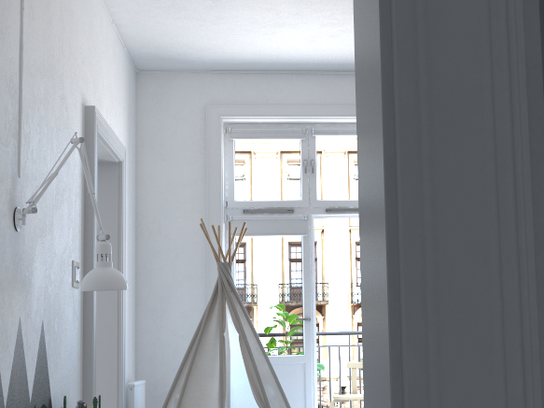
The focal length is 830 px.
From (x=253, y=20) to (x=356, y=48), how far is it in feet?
14.8

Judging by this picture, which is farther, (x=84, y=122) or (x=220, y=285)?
(x=220, y=285)

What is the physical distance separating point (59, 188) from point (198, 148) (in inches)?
91.6

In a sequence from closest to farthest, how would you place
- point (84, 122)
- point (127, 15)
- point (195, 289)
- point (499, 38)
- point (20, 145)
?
1. point (499, 38)
2. point (20, 145)
3. point (84, 122)
4. point (127, 15)
5. point (195, 289)

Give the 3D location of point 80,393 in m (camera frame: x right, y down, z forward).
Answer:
(-0.95, 0.95, 4.17)

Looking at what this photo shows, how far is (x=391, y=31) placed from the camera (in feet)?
2.30

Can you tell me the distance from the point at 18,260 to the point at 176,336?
9.18ft

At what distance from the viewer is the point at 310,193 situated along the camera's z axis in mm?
6196

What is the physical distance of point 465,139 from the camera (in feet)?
2.17

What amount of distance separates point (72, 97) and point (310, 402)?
2.92m

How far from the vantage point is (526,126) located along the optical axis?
0.66 m

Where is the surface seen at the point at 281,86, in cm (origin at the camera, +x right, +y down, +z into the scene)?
(7, -87, 621)

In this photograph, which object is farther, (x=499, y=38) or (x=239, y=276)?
(x=239, y=276)

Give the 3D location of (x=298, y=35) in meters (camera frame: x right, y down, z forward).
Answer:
(0.18, -1.11, 5.52)

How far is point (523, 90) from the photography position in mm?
667

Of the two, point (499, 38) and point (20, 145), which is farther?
point (20, 145)

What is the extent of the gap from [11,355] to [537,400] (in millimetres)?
2750

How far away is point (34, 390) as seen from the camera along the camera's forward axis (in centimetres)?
336

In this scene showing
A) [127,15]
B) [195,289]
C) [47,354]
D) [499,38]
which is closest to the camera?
[499,38]

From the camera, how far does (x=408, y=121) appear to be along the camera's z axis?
67 centimetres

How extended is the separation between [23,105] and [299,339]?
3229 millimetres

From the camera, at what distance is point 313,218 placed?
621cm

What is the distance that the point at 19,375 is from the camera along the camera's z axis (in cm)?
317
